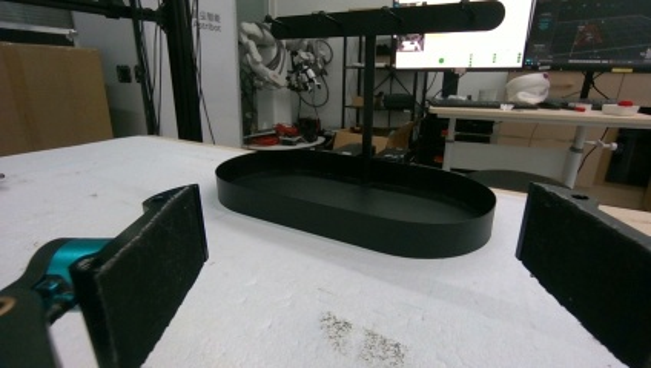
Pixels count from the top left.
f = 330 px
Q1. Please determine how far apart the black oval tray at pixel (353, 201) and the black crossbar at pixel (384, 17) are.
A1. 18.8 centimetres

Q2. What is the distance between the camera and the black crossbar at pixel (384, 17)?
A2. 32.5 centimetres

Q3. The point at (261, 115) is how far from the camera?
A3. 329.8 centimetres

